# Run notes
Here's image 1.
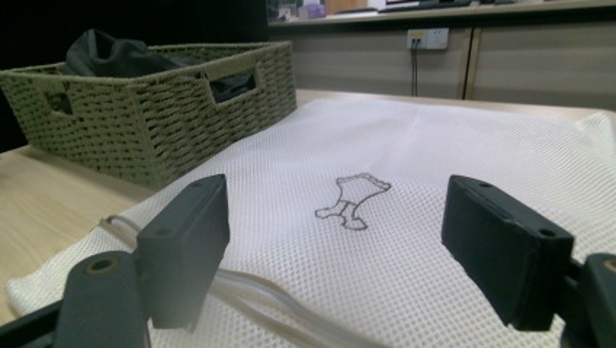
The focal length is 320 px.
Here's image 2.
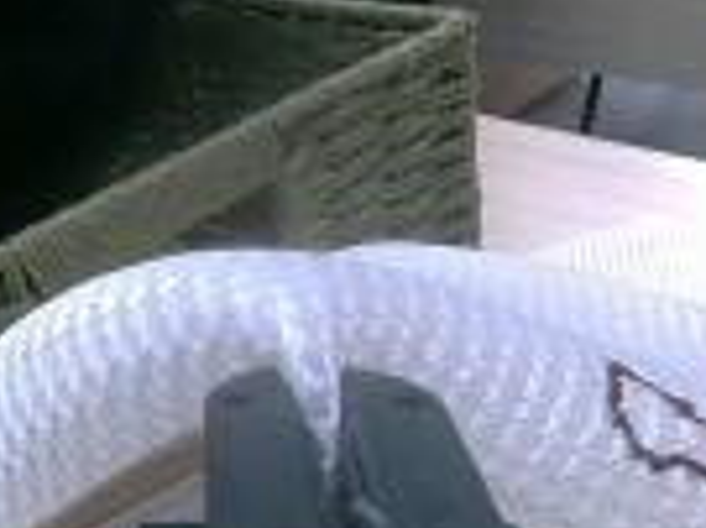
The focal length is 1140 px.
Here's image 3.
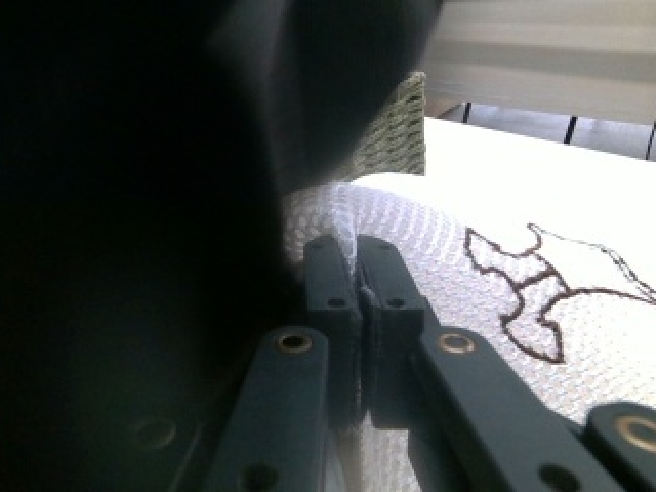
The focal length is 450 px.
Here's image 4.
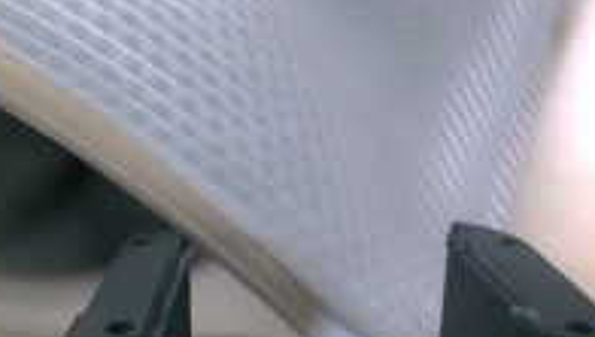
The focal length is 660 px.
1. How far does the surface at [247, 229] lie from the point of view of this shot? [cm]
9.5 cm
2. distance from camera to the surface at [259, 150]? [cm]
10.0 cm
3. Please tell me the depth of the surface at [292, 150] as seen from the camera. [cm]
11.4 cm
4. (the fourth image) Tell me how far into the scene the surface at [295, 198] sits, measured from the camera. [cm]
10.4 cm
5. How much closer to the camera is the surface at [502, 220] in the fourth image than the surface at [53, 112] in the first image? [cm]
23.9 cm
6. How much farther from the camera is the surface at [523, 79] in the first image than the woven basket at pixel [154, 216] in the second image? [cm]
103.6 cm
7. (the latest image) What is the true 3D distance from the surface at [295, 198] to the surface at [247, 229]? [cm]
1.2 cm
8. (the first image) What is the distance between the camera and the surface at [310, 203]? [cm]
27.9 cm
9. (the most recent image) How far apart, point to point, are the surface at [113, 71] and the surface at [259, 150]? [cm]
2.4 cm
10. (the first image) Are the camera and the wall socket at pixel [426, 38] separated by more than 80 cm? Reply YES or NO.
YES
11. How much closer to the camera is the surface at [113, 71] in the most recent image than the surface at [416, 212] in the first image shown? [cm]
16.3 cm
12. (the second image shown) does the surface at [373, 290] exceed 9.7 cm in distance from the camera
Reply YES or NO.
YES
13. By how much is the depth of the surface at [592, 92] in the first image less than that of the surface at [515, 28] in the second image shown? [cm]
60.4 cm
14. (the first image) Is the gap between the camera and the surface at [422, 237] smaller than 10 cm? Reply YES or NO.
NO
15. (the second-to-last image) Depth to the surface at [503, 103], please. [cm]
159.4 cm
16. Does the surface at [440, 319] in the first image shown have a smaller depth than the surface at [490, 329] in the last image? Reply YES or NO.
NO
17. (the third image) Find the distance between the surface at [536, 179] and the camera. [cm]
41.5 cm
